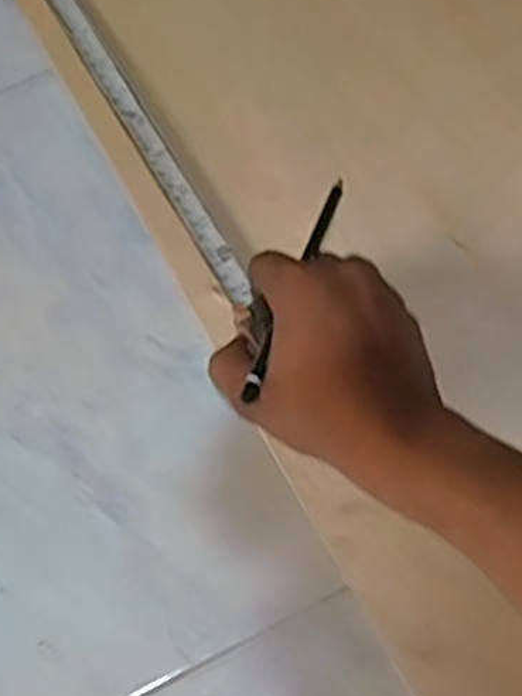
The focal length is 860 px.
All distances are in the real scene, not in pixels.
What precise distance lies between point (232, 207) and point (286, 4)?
0.154 metres

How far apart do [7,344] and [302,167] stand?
0.217 m

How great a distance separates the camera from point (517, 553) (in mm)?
355

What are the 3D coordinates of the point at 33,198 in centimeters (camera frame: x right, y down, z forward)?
(-14.7, -9.3, 57.1)

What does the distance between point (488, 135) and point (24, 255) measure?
1.011 feet

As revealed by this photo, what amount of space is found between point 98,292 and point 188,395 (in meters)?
0.090

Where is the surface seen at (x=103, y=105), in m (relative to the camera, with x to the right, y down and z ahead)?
(-0.100, -0.150, 0.574)

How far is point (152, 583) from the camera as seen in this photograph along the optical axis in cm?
48.1

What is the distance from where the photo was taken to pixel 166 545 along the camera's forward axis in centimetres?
49.0

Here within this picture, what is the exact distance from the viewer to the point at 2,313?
542mm

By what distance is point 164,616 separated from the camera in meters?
0.475

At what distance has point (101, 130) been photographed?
0.571 metres

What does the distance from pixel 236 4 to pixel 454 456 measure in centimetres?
36.8

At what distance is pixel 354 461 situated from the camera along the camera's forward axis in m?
0.401

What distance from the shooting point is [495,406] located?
52.9cm

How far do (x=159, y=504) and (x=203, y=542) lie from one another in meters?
0.035

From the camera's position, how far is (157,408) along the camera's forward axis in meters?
0.520

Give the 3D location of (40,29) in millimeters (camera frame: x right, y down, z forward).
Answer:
(-144, -203, 594)
